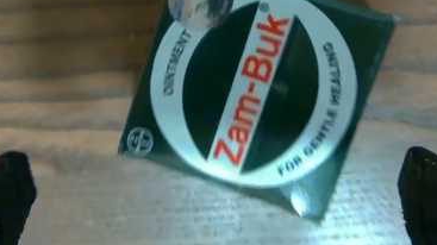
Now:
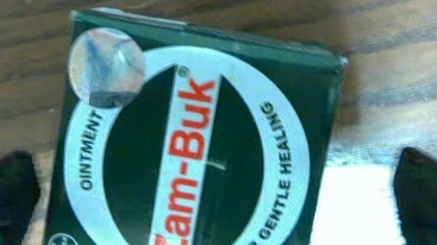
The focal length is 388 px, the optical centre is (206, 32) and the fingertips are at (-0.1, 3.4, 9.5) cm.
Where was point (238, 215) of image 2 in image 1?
[289, 132]
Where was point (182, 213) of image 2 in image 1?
[244, 124]
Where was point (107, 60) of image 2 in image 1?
out of view
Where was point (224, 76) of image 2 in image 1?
[297, 16]
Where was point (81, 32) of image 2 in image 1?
out of view
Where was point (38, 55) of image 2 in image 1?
out of view
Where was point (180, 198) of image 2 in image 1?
[244, 111]
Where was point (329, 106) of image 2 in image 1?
[377, 55]
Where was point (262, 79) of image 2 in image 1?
[328, 23]
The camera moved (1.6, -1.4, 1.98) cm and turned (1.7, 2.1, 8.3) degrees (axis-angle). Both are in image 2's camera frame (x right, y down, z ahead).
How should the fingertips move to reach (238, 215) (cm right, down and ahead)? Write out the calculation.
In image 1: (289, 132)
Lens distortion: small
Without the rotation = (289, 132) rotated by (-1.7, -2.1, -8.3) degrees = (289, 131)
Disparity in y = 131 - 215 = -84 px
Pixels from centre = 131 - 32 = 99 px
Depth = (focal length * move down - pixels from centre * move ahead) / disparity = (388 * (-1.4) - 99 * 1.98) / (-84) = (-543.2 - 196.02) / (-84) = -739.22 / (-84) = 8.8 cm
Right of the camera = (x - centre x) * depth / focal length = (238 - 206) * 8.8 / 388 = 0.7 cm
Down from the camera = (y - centre y) * depth / focal length = (215 - 32) * 8.8 / 388 = 4.2 cm
From the fingertips = (right, down, depth) - fingertips = (0.7, 4.2, 8.8) - (-0.1, 3.4, 9.5) = (0.8, 0.8, -0.7) cm
Between the fingers? yes
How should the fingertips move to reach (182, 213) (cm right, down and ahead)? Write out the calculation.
In image 1: (244, 124)
Lens distortion: small
Without the rotation = (244, 124) rotated by (-1.7, -2.1, -8.3) degrees = (244, 130)
Disparity in y = 130 - 213 = -83 px
Pixels from centre = 130 - 32 = 98 px
Depth = (focal length * move down - pixels from centre * move ahead) / disparity = (388 * (-1.4) - 98 * 1.98) / (-83) = (-543.2 - 194.04) / (-83) = -737.24 / (-83) = 8.9 cm
Right of the camera = (x - centre x) * depth / focal length = (182 - 206) * 8.9 / 388 = -0.6 cm
Down from the camera = (y - centre y) * depth / focal length = (213 - 32) * 8.9 / 388 = 4.2 cm
From the fingertips = (right, down, depth) - fingertips = (-0.6, 4.2, 8.9) - (-0.1, 3.4, 9.5) = (-0.5, 0.8, -0.6) cm
Between the fingers? yes
